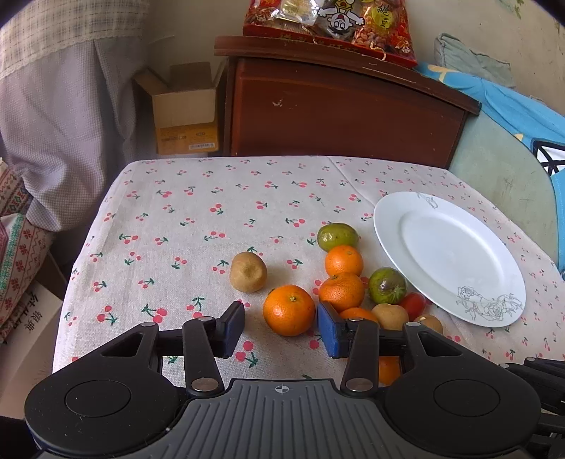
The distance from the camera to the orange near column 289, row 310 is 5.9 in.
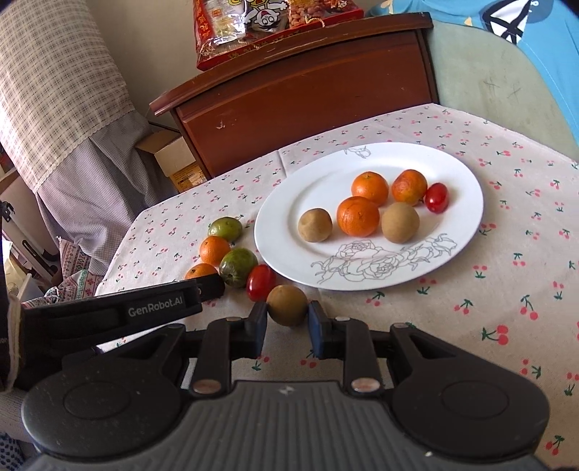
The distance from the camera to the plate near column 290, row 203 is 10.5 in.
